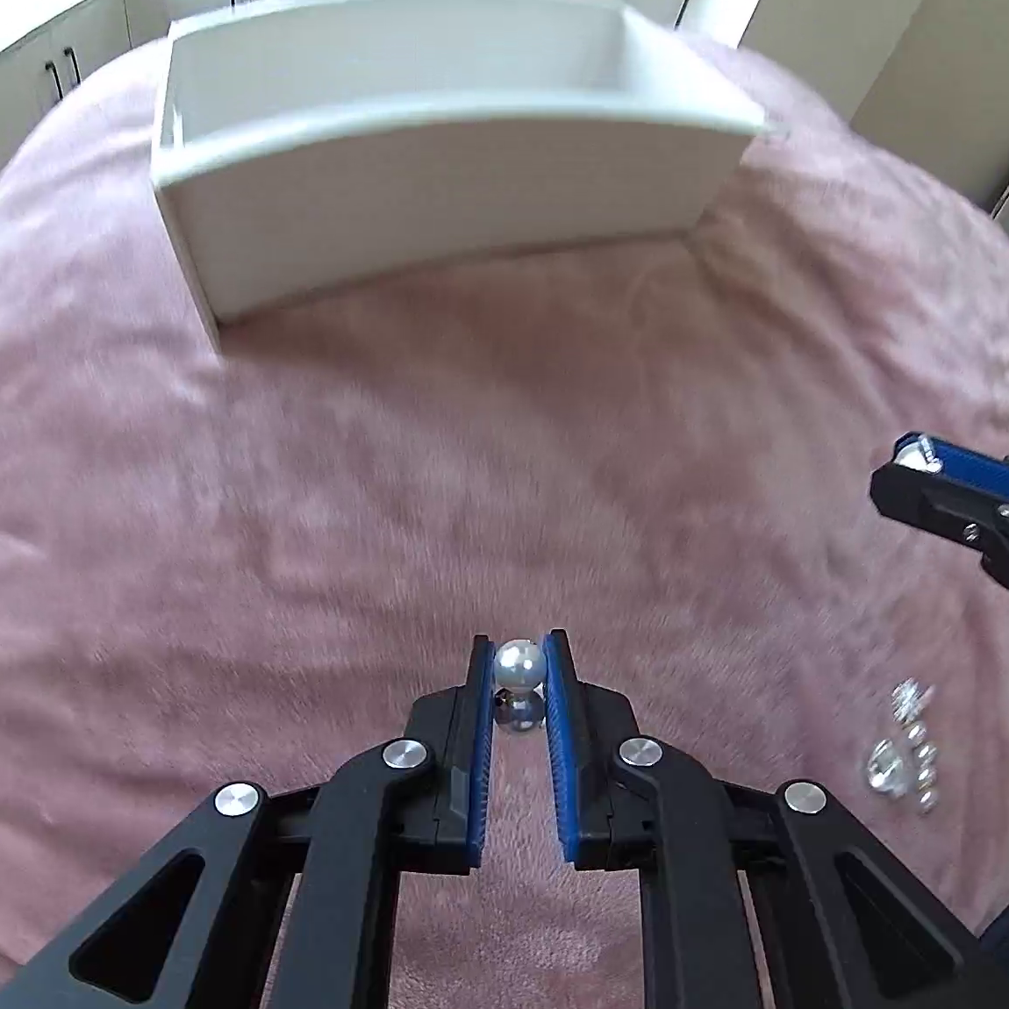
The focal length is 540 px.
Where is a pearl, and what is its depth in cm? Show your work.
Pixel: (520, 665)
Opposite edges: (518, 640), (518, 693)
Span in pixels = 693 - 640 = 53 px
Physical span ≈ 1.1 cm
Distance = focal length · physical span / span in pixels = 540 · 1.1 / 53 = 11.2 cm
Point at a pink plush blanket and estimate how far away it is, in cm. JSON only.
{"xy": [140, 570], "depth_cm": 16.4}
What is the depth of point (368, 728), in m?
0.165
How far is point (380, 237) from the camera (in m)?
0.206
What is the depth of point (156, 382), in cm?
19.1
